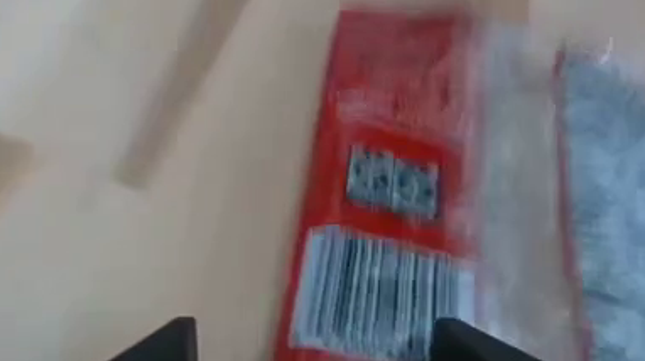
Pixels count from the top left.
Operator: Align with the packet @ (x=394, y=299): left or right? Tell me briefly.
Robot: Right, as far as I can tell.
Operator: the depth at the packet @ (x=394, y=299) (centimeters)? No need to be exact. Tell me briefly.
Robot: About 12 cm.
